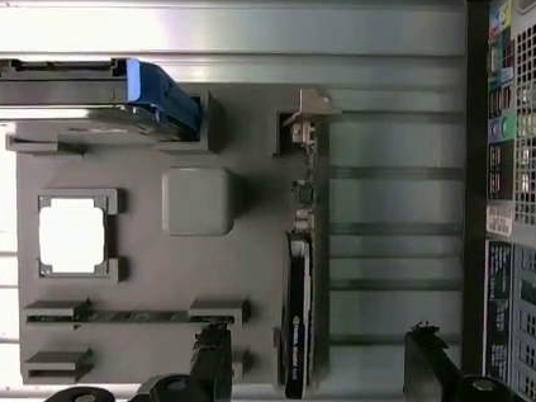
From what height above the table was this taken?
About 35.3 cm.
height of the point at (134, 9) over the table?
About 0.0 cm.
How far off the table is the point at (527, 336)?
About 3.4 cm.
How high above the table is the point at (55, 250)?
About 2.4 cm.
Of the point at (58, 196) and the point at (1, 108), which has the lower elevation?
The point at (58, 196).
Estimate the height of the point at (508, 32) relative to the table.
About 4.4 cm.
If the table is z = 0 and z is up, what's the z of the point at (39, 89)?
About 15.6 cm.
